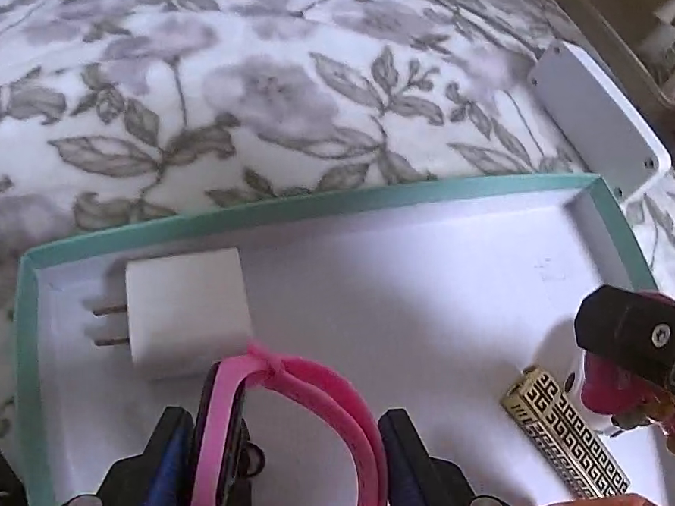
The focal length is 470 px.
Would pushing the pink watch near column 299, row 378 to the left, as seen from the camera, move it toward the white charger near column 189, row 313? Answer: yes
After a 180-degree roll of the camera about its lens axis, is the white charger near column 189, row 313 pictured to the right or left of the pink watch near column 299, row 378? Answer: right
